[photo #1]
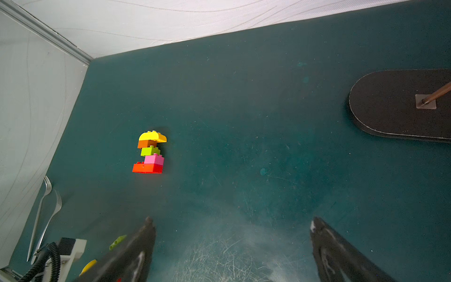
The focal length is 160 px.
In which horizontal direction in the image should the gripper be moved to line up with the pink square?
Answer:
Left.
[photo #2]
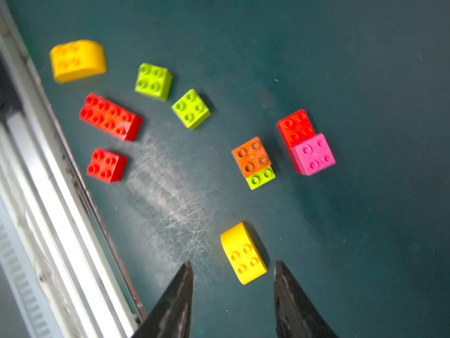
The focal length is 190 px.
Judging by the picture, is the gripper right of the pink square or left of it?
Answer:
Left.
